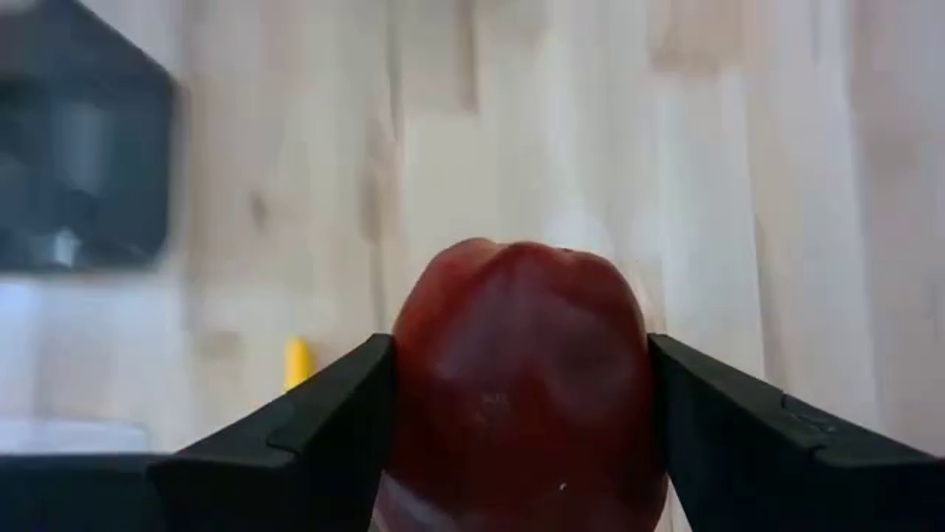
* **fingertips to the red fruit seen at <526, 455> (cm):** 2.7
